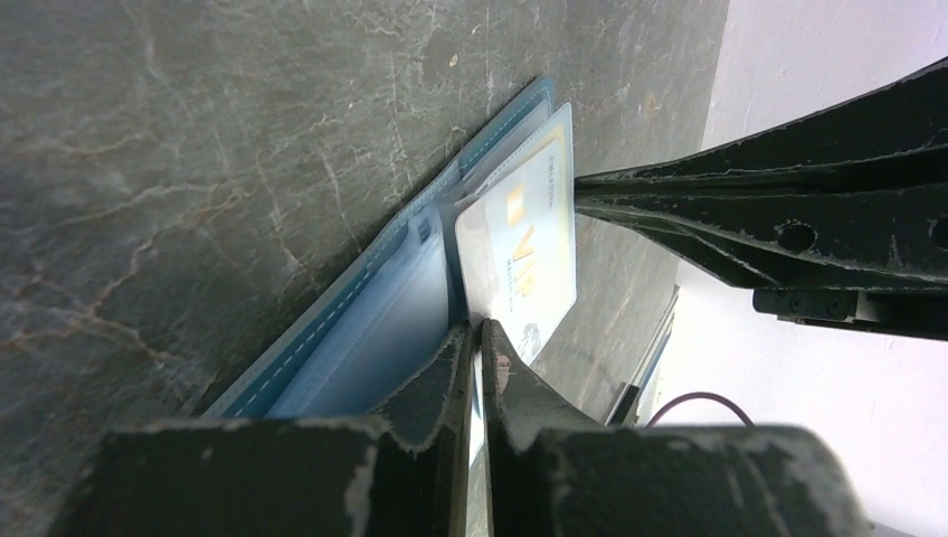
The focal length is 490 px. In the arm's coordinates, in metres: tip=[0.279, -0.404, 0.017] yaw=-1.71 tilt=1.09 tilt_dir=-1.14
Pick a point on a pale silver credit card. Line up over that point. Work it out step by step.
Pale silver credit card: at (514, 228)
Going straight down, the gripper lands at: (452, 323)
Offset right in the image ≈ 0.011 m
Offset up in the image ≈ 0.031 m
Image right, in the arm's axes = (cos(yaw), sin(yaw)) = (cos(-1.71), sin(-1.71)) = (-0.139, -0.990)
Image up, in the arm's axes = (-sin(yaw), cos(yaw)) = (0.990, -0.139)
Move = offset right × image right + offset up × image up = 0.011 × (-0.139, -0.990) + 0.031 × (0.990, -0.139) = (0.029, -0.015) m
Goal = tip + move = (0.279, -0.404) + (0.029, -0.015) = (0.308, -0.419) m
Distance to move = √(0.029² + (-0.015)²) = 0.033 m
Lined up before the move (within 0.02 m)? 0.033 ≥ 0.02, so no
